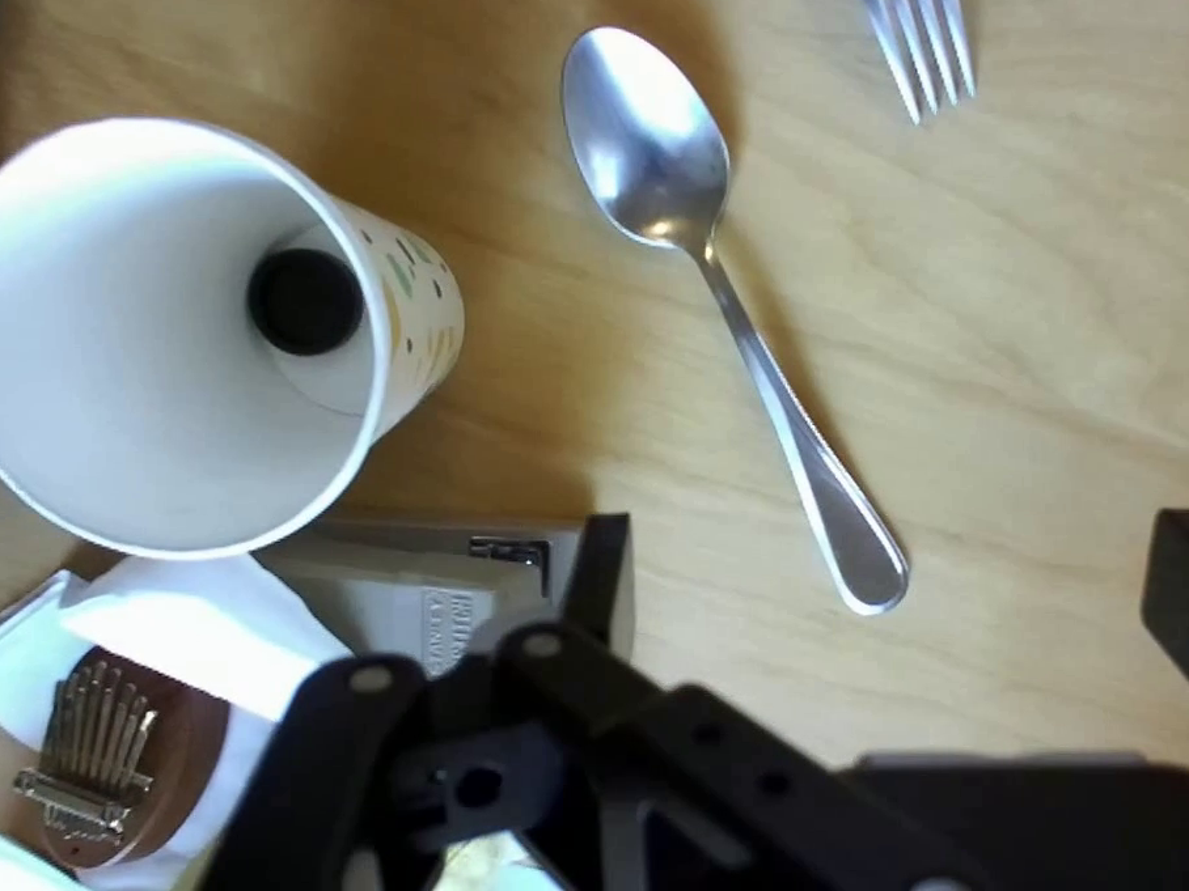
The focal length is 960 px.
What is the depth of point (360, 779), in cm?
9.1
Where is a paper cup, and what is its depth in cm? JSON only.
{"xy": [140, 334], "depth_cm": 23.7}
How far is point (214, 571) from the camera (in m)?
0.240
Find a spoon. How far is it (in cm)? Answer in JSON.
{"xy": [795, 421], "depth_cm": 29.8}
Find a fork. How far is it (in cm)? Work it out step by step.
Pixel: (913, 20)
Opposite edges: (877, 38), (962, 4)
Size in pixels = √((962 − 877)² + (38 − 4)²) = 92 px
True size ≈ 2.7 cm
Distance = focal length × true size / size in pixels = 960 × 2.7 / 92 = 28.2 cm
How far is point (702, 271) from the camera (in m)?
0.289
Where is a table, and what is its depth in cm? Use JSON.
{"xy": [1090, 315], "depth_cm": 29.5}
